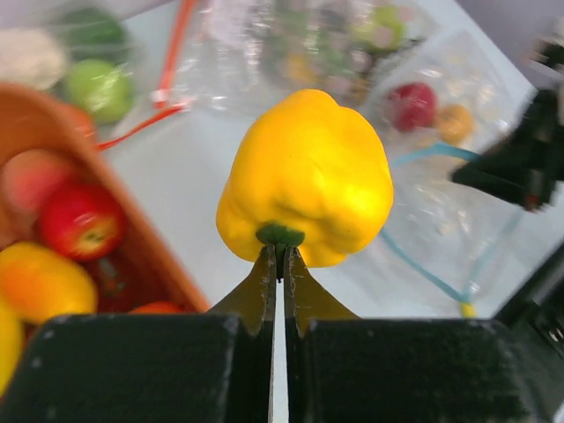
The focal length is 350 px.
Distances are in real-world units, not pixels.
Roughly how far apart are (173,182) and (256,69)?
0.205 meters

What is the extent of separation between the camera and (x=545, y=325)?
0.500 meters

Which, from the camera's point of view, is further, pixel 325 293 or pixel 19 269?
pixel 19 269

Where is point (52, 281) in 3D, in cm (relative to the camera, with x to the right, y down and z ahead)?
(-21.0, 6.8, 32.1)

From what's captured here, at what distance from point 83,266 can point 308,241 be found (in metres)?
0.340

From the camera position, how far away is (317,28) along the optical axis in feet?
1.545

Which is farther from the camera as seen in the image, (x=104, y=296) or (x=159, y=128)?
(x=159, y=128)

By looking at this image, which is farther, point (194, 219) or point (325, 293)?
point (194, 219)

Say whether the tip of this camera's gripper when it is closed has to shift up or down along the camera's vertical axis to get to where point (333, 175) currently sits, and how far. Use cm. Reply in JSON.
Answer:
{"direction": "up", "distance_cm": 3.0}

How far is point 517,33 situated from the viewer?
0.657 m

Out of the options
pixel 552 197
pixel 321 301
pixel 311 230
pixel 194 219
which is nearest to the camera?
pixel 321 301

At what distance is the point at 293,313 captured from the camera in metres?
0.080

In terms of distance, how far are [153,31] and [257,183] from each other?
20.13 inches

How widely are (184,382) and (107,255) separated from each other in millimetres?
421

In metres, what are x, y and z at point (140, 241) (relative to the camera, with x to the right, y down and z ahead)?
(-0.156, 0.037, 0.391)

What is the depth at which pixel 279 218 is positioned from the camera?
13.6 cm

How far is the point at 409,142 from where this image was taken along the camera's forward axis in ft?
1.771

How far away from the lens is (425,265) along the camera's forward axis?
50.9cm

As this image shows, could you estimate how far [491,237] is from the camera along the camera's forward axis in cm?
54.4

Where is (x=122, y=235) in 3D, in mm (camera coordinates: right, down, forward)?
(-174, 30, 384)

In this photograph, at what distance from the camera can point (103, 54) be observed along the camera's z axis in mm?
456

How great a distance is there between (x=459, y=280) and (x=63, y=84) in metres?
0.597

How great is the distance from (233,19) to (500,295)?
557 mm

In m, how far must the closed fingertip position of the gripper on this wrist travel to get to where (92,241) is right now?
0.283

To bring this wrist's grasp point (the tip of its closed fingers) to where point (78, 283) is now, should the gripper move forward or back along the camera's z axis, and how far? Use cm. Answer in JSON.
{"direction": "forward", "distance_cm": 18.1}

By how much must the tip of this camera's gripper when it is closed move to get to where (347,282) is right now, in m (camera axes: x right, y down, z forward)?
(0.095, 0.084, 0.331)

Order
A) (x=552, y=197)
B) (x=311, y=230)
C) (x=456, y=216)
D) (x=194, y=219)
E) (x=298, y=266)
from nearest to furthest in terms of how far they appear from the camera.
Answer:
(x=298, y=266), (x=311, y=230), (x=552, y=197), (x=194, y=219), (x=456, y=216)
